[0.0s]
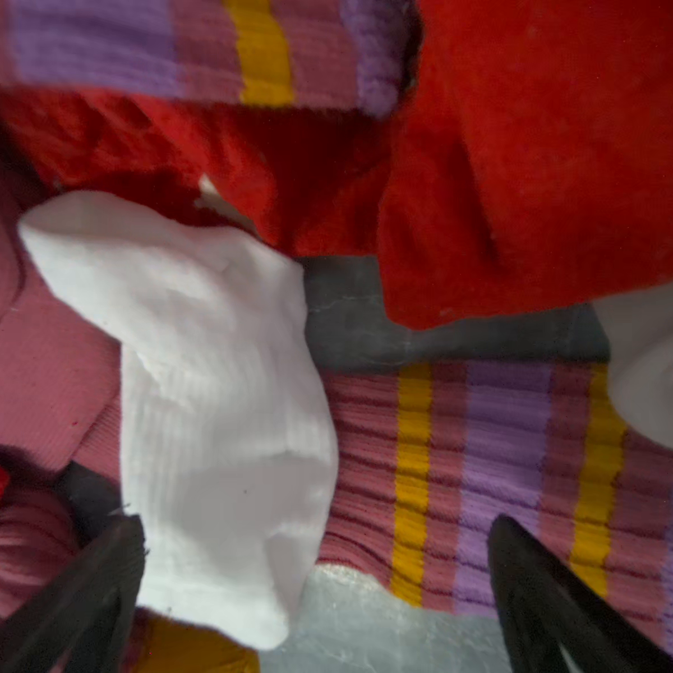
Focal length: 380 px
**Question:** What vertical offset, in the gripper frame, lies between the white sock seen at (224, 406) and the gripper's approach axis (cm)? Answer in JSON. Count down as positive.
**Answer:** {"down_cm": -2.2}

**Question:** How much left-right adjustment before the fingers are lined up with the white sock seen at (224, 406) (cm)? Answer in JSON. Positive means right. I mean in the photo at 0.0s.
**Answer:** {"right_cm": -2.5}

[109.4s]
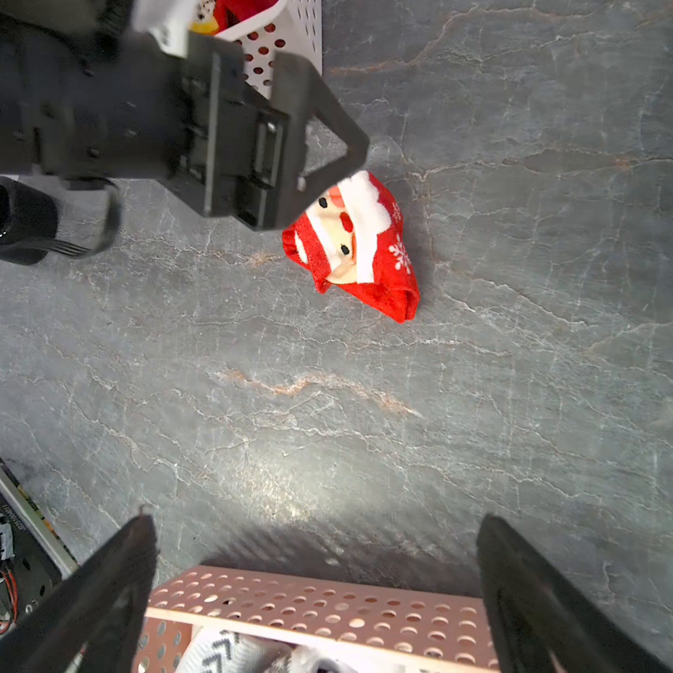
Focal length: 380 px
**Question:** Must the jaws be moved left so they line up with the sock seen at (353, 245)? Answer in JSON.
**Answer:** {"estimate": false}

